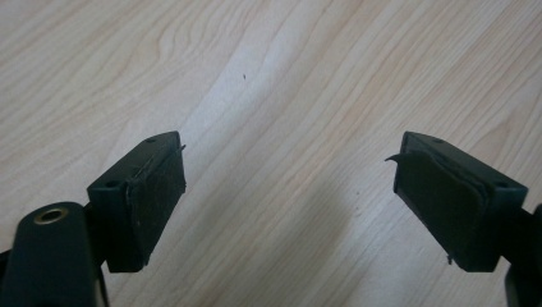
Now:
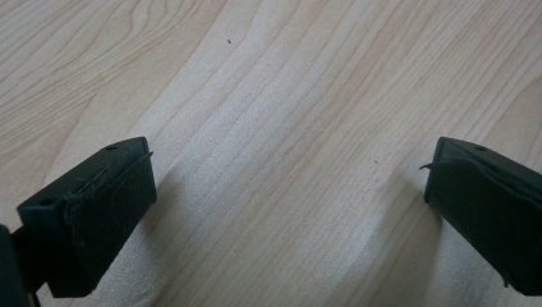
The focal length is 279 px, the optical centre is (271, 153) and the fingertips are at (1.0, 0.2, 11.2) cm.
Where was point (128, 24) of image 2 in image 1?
[155, 52]
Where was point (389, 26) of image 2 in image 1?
[381, 71]
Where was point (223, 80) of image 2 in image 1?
[238, 114]
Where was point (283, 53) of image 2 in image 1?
[290, 90]
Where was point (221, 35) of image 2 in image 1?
[238, 69]
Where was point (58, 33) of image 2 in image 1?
[94, 57]
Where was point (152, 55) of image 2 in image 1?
[177, 84]
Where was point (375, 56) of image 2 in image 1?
[366, 99]
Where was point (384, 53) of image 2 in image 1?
[374, 96]
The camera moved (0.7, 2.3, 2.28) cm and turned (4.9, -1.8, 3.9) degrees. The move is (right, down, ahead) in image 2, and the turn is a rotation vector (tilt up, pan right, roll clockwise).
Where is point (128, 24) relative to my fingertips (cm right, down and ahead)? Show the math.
Match in image 1: (155, 52)
Lens distortion: small
Corrected for the turn = (155, 52) rotated by (-4.9, 1.8, -3.9) degrees = (162, 87)
Shift in y = 87 − 24 = 63 px
Pixels from centre = 87 − 153 = -66 px
Depth = (focal length × move down − pixels from centre × move ahead) / shift = (279 × 2.3 − (-66) × 2.28) / 63 = (641.7 − (-150.48)) / 63 = 792.18 / 63 = 12.6 cm
Right of the camera = (x − centre x) × depth / focal length = (128 − 271) × 12.6 / 279 = -6.5 cm
Down from the camera = (y − centre y) × depth / focal length = (24 − 153) × 12.6 / 279 = -5.8 cm
Offset = (right, down, depth) − fingertips = (-6.5, -5.8, 12.6) − (1.0, 0.2, 11.2) = (-7.5, -6.0, 1.4) cm
Would closing now pinch that exact spot? no
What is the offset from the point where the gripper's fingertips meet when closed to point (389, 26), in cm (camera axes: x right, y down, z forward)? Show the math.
Match in image 1: (381, 71)
Lens distortion: small
Corrected for the turn = (381, 71) rotated by (-4.9, 1.8, -3.9) degrees = (384, 88)
Shift in y = 88 − 26 = 62 px
Pixels from centre = 88 − 153 = -65 px
Depth = (focal length × move down − pixels from centre × move ahead) / shift = (279 × 2.3 − (-65) × 2.28) / 62 = (641.7 − (-148.2)) / 62 = 789.9 / 62 = 12.7 cm
Right of the camera = (x − centre x) × depth / focal length = (389 − 271) × 12.7 / 279 = 5.4 cm
Down from the camera = (y − centre y) × depth / focal length = (26 − 153) × 12.7 / 279 = -5.8 cm
Offset = (right, down, depth) − fingertips = (5.4, -5.8, 12.7) − (1.0, 0.2, 11.2) = (4.4, -6.0, 1.5) cm
Would closing now pinch that exact spot? no
